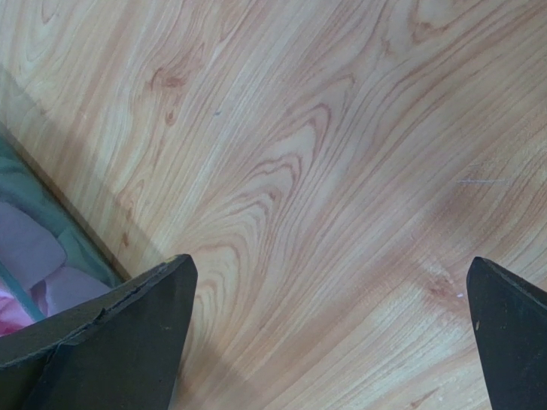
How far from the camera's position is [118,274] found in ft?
1.138

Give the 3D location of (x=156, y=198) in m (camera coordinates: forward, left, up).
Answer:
(0.303, 0.069, 0.003)

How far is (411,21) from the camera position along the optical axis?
18.9 cm

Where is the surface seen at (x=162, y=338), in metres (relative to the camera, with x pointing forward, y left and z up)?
(0.125, 0.027, -0.033)

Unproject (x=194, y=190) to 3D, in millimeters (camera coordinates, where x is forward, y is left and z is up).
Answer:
(283, 43, 8)

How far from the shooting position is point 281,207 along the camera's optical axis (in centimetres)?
25.2

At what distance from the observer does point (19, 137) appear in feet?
1.186

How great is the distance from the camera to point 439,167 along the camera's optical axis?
199 millimetres

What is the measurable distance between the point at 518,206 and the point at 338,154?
0.082 meters

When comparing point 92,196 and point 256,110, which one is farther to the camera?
point 92,196

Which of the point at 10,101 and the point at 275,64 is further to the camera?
the point at 10,101

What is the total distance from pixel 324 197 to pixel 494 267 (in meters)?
0.117

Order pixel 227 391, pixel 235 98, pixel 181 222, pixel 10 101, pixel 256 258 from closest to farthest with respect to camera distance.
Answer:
pixel 235 98 → pixel 256 258 → pixel 181 222 → pixel 227 391 → pixel 10 101

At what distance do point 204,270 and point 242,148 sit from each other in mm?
84

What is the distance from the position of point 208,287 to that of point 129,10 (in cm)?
16.0

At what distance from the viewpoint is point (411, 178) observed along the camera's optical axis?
207mm

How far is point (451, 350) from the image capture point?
220 mm

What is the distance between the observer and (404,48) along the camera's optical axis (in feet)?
0.634

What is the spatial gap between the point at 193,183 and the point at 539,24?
0.189 m

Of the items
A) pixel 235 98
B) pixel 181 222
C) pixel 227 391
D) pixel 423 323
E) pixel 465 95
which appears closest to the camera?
pixel 465 95

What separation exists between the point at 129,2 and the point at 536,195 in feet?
0.736

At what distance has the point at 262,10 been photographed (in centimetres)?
22.5

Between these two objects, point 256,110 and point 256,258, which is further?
point 256,258
